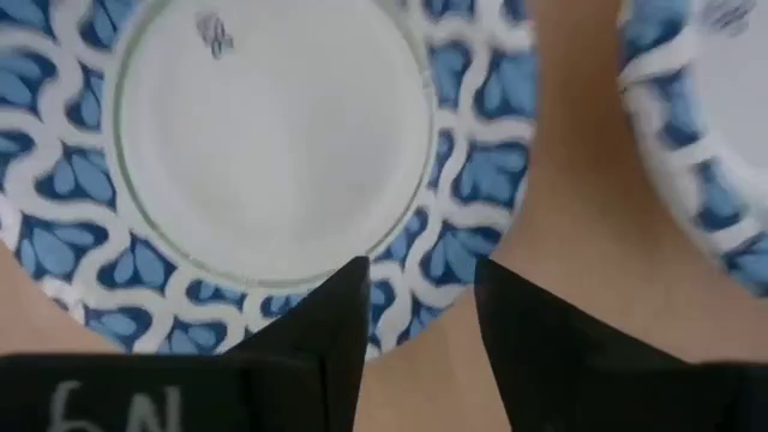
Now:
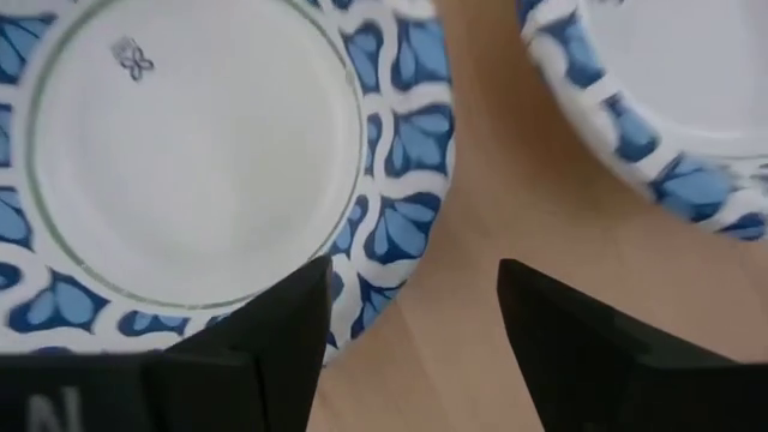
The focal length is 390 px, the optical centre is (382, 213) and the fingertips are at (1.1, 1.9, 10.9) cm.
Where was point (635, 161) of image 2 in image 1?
[711, 231]
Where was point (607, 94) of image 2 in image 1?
[700, 158]
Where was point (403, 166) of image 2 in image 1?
[471, 195]
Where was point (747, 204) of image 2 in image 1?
out of view
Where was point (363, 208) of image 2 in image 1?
[422, 221]
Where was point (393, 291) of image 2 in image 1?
[440, 311]
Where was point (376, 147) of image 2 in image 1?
[444, 163]
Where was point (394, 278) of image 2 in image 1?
[444, 300]
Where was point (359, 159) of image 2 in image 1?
[424, 168]
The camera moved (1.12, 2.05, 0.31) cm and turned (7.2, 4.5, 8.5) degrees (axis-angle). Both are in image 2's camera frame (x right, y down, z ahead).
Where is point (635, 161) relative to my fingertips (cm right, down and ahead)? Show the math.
In image 1: (711, 231)
Lens distortion: small
Corrected for the turn = (711, 231) rotated by (-7.2, -4.5, -8.5) degrees = (666, 234)
Disparity in y = 234 - 161 = 73 px
Pixels from centre = 234 - 213 = 21 px
Depth = (focal length · move down - pixels from centre · move ahead) / disparity = (390 · 2.05 - 21 · 0.31) / 73 = (799.5 - 6.51) / 73 = 792.99 / 73 = 10.9 cm
Right of the camera = (x - centre x) · depth / focal length = (635 - 382) · 10.9 / 390 = 7.1 cm
Down from the camera = (y - centre y) · depth / focal length = (161 - 213) · 10.9 / 390 = -1.5 cm
From the fingertips = (right, down, depth) - fingertips = (7.1, -1.5, 10.9) - (1.1, 1.9, 10.9) = (6.0, -3.4, 0.0) cm
Would closing now pinch that exact spot? no
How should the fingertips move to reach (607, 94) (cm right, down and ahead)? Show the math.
In image 1: (700, 158)
Lens distortion: small
Corrected for the turn = (700, 158) rotated by (-7.2, -4.5, -8.5) degrees = (640, 168)
Disparity in y = 168 - 94 = 74 px
Pixels from centre = 168 - 213 = -45 px
Depth = (focal length · move down - pixels from centre · move ahead) / disparity = (390 · 2.05 - (-45) · 0.31) / 74 = (799.5 - (-13.95)) / 74 = 813.45 / 74 = 11.0 cm
Right of the camera = (x - centre x) · depth / focal length = (607 - 382) · 11.0 / 390 = 6.3 cm
Down from the camera = (y - centre y) · depth / focal length = (94 - 213) · 11.0 / 390 = -3.4 cm
From the fingertips = (right, down, depth) - fingertips = (6.3, -3.4, 11.0) - (1.1, 1.9, 10.9) = (5.2, -5.3, 0.1) cm
Would closing now pinch that exact spot? no
